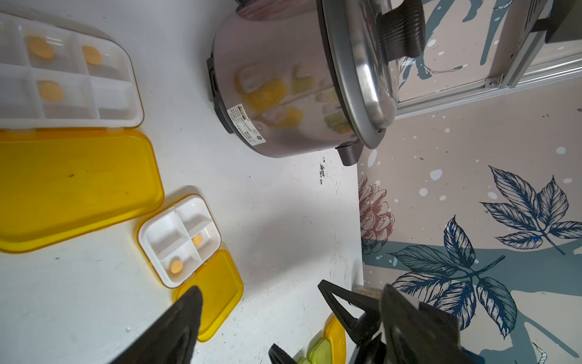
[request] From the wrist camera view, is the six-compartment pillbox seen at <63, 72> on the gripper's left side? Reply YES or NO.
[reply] YES
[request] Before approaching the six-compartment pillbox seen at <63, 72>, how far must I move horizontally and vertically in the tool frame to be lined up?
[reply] left: 6.1 in, up: 3.4 in
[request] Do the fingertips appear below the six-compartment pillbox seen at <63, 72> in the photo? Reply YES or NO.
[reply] YES
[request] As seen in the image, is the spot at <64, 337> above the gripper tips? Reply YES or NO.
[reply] NO
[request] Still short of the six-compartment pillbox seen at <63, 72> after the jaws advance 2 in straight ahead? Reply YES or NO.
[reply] YES
